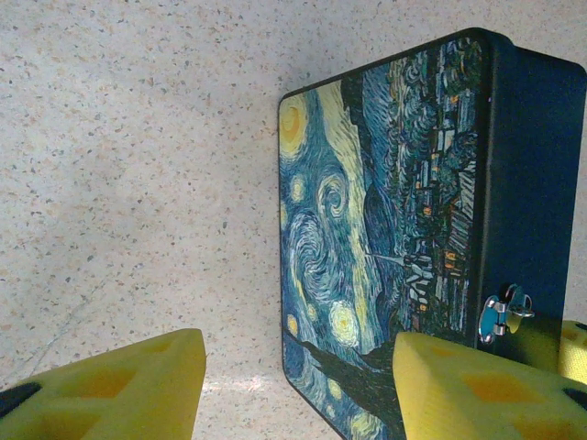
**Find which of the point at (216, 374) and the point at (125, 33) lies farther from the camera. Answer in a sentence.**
The more distant is the point at (216, 374).

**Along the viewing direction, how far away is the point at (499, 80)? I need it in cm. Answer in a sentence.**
The point at (499, 80) sits about 14 centimetres away.

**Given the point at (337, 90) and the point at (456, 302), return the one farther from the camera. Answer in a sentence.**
The more distant is the point at (337, 90).

